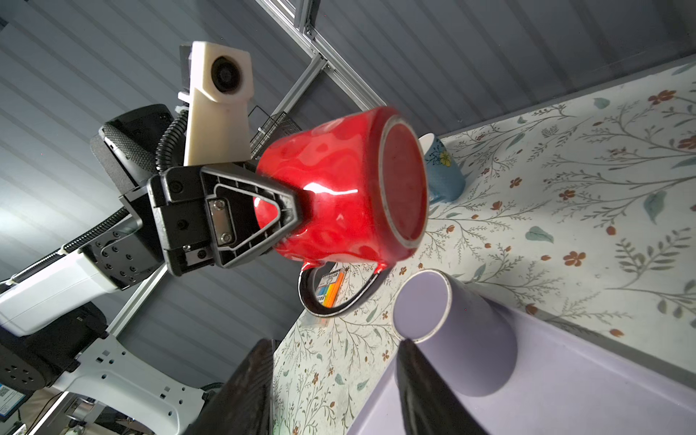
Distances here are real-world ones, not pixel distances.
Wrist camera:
Find the distance between the spot at (468, 115) and the spot at (203, 17). That's roughly 71.6 centimetres.
Find the distance between the spot at (317, 245) and the spot at (241, 378). That's roughly 7.0 centimetres.
Find the distance between the spot at (592, 383) and the spot at (342, 39). That's roughly 73.4 centimetres.
How far from the camera would you say the spot at (505, 259) is? About 29.0 centimetres.
Judging by depth only, is the spot at (468, 115) nearer to the viewer than the spot at (241, 378)? Yes or no? no
Depth to the spot at (592, 383), please. Roughly 17.6 centimetres from the viewpoint.
Give me the range from the camera to the spot at (342, 39). Close to 64.2 centimetres.
